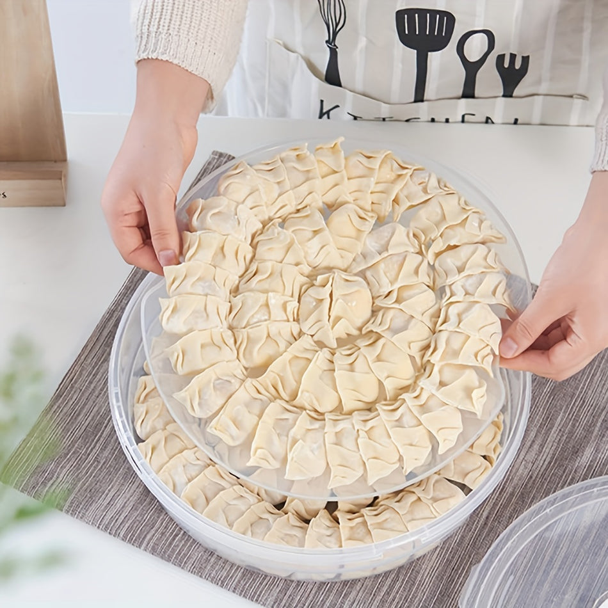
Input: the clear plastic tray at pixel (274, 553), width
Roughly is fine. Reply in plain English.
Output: It's about 25 cm across.
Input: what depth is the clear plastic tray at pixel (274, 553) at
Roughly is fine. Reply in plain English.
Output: 83 cm, roughly.
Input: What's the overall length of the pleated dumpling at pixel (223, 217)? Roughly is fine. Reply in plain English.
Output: It's 6 cm long.
